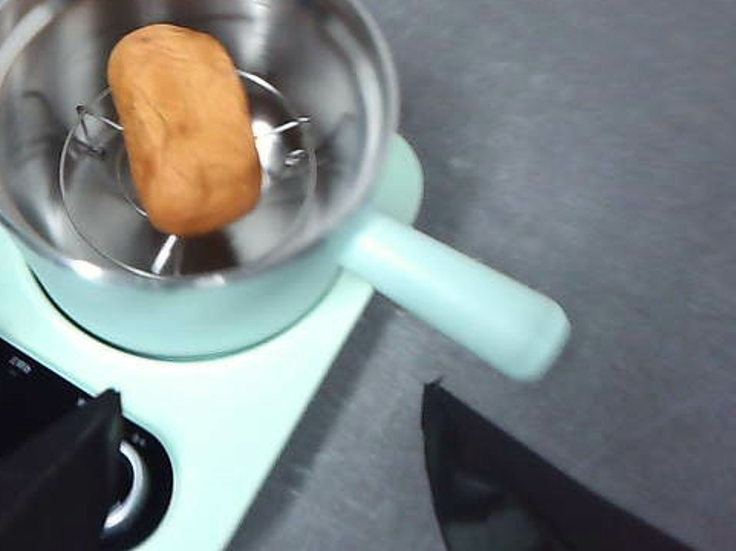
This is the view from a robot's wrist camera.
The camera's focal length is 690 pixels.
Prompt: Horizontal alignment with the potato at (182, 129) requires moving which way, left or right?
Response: Looks like left.

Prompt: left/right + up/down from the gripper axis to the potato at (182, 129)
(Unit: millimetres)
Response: You'd move 32 millimetres left and 21 millimetres up.

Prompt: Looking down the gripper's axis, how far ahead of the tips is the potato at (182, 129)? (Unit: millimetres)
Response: 139 millimetres.

